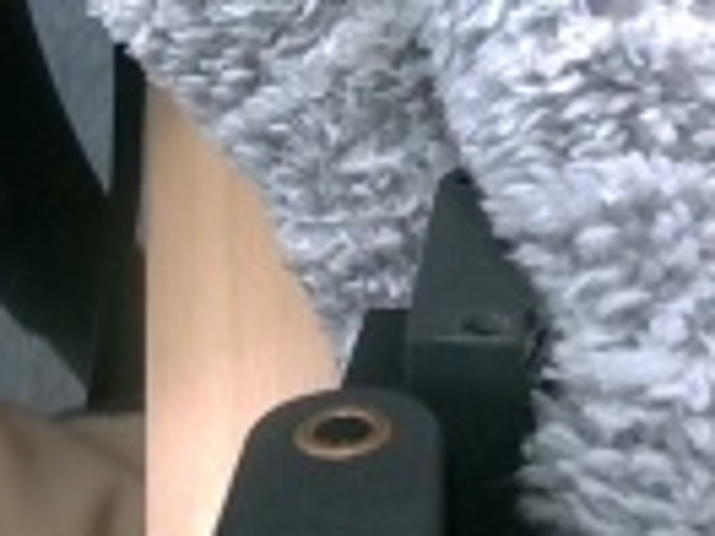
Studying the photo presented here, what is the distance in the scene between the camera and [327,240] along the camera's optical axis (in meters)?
0.130

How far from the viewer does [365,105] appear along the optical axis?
0.392ft

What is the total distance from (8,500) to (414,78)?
0.839 feet

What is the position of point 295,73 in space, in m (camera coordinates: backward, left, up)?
(-0.120, 0.006, 0.020)

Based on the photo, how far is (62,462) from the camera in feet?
1.157

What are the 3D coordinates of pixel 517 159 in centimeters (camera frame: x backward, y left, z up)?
(-8.7, -1.2, 0.8)

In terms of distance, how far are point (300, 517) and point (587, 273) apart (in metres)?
0.027

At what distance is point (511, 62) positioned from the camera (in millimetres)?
86

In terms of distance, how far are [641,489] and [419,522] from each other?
1.8 centimetres

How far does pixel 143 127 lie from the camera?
1.372 feet

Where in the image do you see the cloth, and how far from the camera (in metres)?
(647, 78), 0.082 metres

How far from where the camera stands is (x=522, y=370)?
0.266ft

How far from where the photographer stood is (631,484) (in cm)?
7.8

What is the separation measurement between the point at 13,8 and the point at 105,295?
5.51 inches

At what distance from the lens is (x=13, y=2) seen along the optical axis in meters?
0.389
